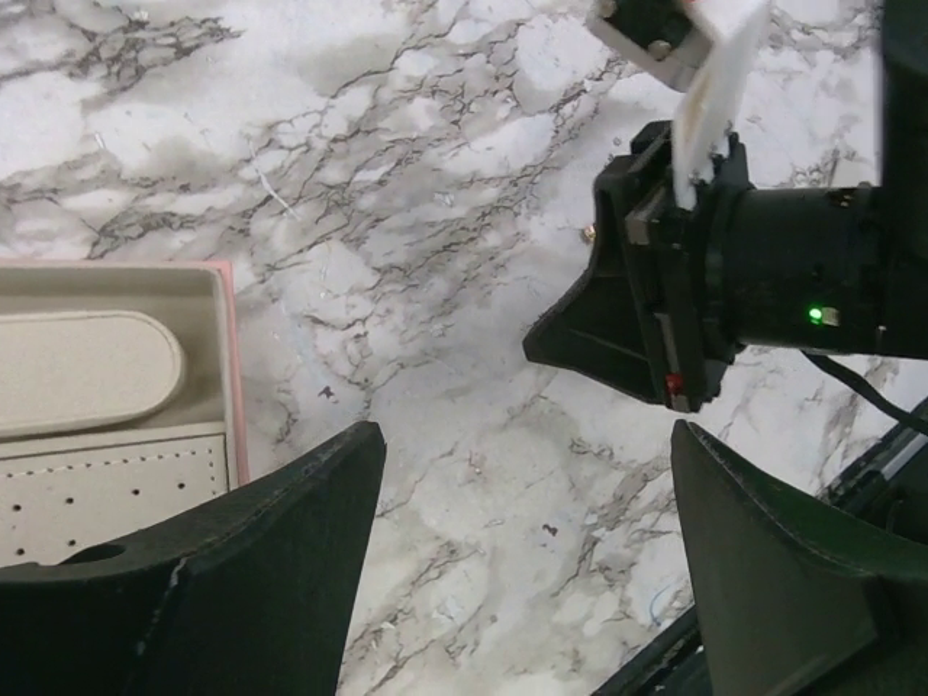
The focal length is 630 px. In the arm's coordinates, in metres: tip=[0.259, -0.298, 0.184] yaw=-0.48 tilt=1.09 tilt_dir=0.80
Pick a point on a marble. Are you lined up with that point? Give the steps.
Marble: pixel (358, 145)
Going straight down, the gripper lands at: (365, 440)
Gap right in the image ≈ -0.010 m
Gap up in the image ≈ 0.143 m
Image right, in the arm's axes = (cos(yaw), sin(yaw)) = (cos(-0.48), sin(-0.48)) = (0.887, -0.462)
Image up, in the arm's axes = (-sin(yaw), cos(yaw)) = (0.462, 0.887)
Move = gap right · image right + gap up · image up = -0.010 · (0.887, -0.462) + 0.143 · (0.462, 0.887) = (0.057, 0.131) m
Target = tip + move = (0.259, -0.298) + (0.057, 0.131) = (0.316, -0.167) m
Distance to move = √(0.057² + 0.131²) = 0.143 m
Lined up (within 0.02 m)? 0.143 ≥ 0.02, so no
